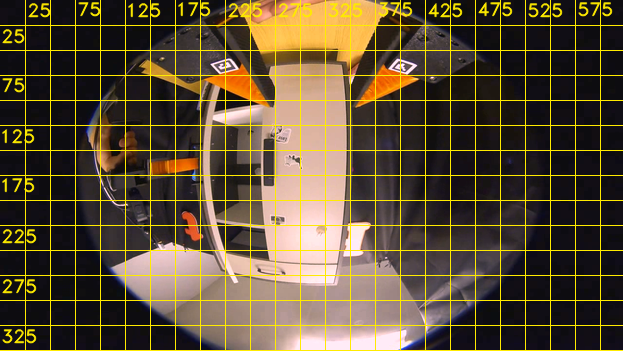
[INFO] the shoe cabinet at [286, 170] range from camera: 43.4 cm
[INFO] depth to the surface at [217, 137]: 54.8 cm
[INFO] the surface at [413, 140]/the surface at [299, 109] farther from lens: The surface at [413, 140]
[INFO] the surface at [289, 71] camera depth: 42.6 cm
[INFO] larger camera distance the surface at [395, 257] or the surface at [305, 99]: The surface at [395, 257]
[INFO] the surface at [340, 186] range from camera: 42.9 cm
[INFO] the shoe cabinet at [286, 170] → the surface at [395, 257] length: 89.3 cm
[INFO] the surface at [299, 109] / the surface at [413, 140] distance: 60.5 cm
